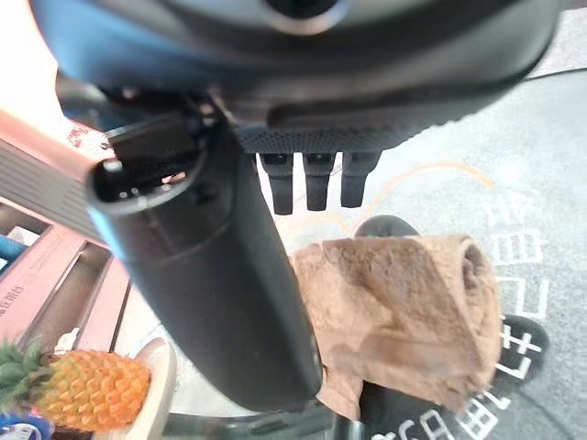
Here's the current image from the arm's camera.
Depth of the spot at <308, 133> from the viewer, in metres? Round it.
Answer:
About 0.07 m
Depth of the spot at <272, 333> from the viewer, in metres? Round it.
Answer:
About 0.07 m
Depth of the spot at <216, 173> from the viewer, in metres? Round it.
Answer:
About 0.05 m
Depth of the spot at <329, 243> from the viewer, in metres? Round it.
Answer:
About 0.14 m
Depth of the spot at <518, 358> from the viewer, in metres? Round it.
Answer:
About 0.13 m
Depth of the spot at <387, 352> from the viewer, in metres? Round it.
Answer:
About 0.12 m
